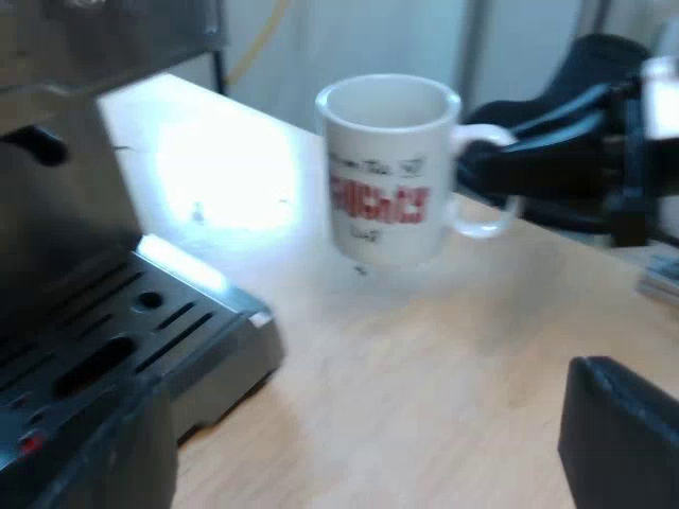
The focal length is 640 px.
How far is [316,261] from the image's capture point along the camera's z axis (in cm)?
54.5

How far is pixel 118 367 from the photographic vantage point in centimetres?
37.0

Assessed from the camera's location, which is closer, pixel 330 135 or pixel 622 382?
pixel 622 382

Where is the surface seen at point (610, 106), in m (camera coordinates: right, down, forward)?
(0.138, -0.087, 0.342)

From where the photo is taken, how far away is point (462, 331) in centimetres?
49.4

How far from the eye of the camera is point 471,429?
42.4cm

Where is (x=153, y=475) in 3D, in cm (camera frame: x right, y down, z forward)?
(-3.2, 3.4, 10.7)

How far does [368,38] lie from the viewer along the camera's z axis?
4.387 ft

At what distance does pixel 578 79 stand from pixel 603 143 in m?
0.76

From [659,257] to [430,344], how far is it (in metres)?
0.22

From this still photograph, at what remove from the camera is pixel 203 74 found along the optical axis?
1322mm

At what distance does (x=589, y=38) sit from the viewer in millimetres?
1018

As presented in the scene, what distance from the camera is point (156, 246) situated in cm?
46.0

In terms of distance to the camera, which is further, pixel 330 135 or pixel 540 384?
pixel 540 384

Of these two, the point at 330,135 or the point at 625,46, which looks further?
the point at 625,46

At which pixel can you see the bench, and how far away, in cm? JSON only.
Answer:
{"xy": [446, 350], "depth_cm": 47.8}

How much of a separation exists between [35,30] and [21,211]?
0.575 feet

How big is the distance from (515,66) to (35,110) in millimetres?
1201

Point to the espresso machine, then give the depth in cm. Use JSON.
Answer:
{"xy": [54, 159], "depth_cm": 30.9}
